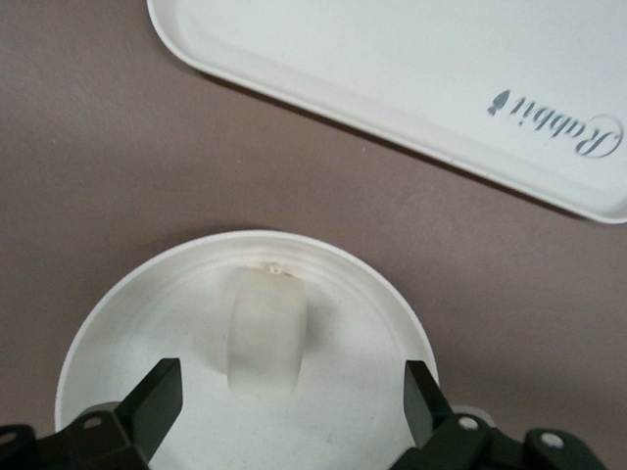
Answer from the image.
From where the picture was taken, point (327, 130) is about 20.6 centimetres away.
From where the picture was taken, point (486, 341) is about 23.1 centimetres away.
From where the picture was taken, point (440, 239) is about 22.0 centimetres away.
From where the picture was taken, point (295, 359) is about 19.0 centimetres away.
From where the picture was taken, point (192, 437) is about 21.5 centimetres away.
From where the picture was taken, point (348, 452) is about 22.2 centimetres away.
